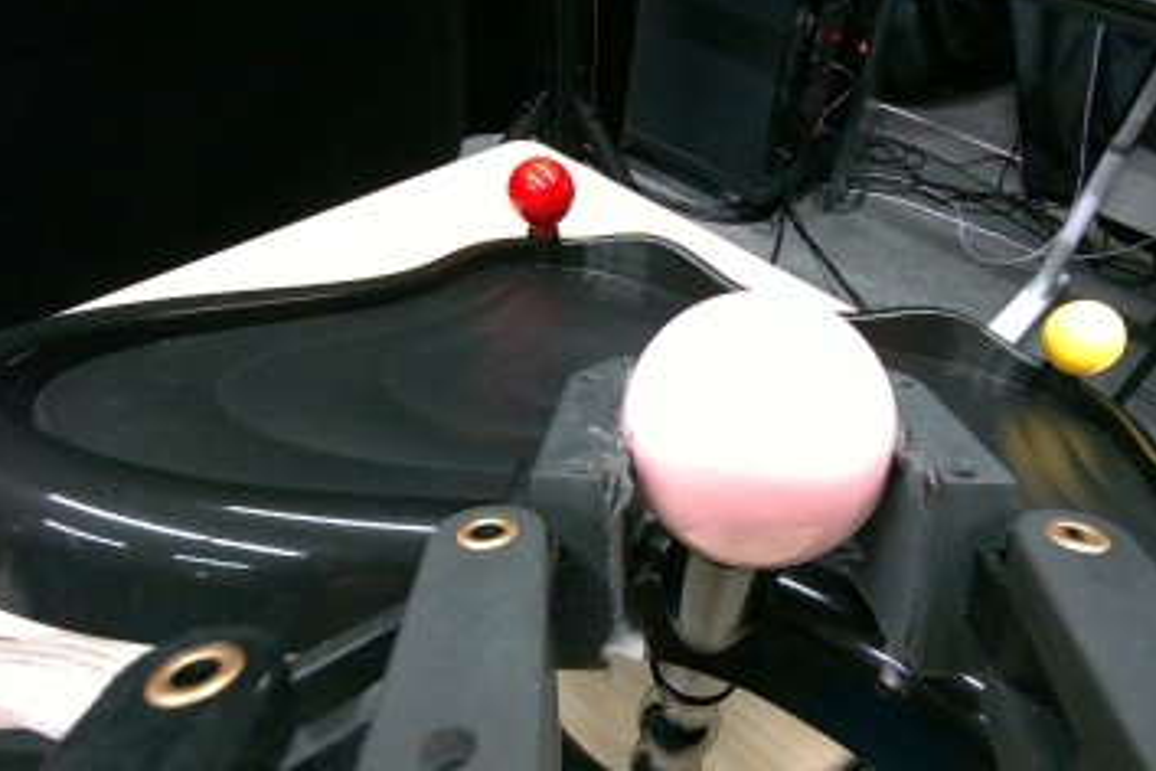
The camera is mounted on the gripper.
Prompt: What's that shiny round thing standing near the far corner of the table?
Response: A red ball

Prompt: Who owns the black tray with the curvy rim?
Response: The photo doesn't show who it belongs to, so I can't tell.

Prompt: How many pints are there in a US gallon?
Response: There are 8 pints in a US gallon.

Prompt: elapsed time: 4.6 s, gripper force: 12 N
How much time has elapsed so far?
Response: The elapsed time is 4.6 seconds.

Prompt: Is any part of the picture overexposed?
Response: Yes, the white tabletop and the top of the ball between the gripper's jaws are washed out by bright light.

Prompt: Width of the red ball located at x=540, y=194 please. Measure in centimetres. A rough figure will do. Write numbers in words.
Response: Three centimetres.

